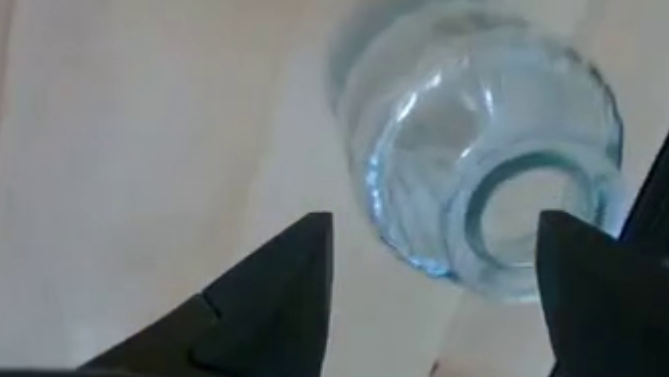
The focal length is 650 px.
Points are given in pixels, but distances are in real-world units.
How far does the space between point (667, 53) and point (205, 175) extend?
15.5 centimetres

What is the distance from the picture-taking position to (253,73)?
0.633 ft

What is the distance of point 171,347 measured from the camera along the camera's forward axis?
0.064 m

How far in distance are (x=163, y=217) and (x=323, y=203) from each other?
5.1 centimetres

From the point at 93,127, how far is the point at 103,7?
0.036 m

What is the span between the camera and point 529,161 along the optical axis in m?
0.122

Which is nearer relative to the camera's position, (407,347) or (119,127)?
(119,127)

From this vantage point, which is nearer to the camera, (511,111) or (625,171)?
(511,111)

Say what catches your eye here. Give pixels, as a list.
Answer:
- clear glass vase [471,135]

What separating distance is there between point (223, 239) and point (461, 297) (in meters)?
0.089

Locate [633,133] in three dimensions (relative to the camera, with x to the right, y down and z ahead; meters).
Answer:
(0.103, -0.019, 0.215)

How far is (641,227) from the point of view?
23.0cm

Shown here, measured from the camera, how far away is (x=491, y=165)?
12.2 centimetres

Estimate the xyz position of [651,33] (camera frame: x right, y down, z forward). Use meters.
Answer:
(0.103, -0.050, 0.199)

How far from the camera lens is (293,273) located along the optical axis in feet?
0.264

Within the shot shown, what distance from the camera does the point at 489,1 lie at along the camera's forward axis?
18.9 cm

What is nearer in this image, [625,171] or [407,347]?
[625,171]

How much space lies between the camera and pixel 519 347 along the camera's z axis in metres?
0.253
